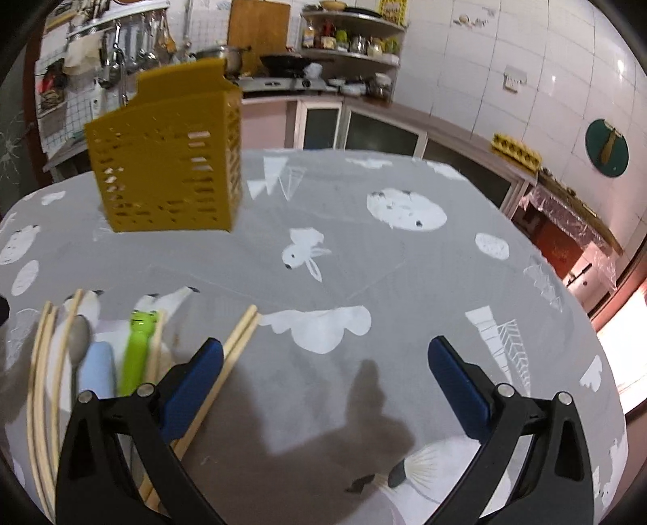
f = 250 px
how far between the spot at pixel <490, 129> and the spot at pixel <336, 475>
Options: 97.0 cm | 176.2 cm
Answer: 176.2 cm
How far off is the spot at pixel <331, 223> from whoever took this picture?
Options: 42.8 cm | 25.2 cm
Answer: 25.2 cm
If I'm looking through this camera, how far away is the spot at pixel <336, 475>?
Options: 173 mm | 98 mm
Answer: 98 mm
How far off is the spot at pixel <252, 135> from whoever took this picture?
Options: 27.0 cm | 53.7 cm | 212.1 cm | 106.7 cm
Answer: 106.7 cm
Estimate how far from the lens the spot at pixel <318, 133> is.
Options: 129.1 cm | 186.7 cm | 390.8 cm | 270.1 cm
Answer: 129.1 cm
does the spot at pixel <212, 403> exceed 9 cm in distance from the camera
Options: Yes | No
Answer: Yes
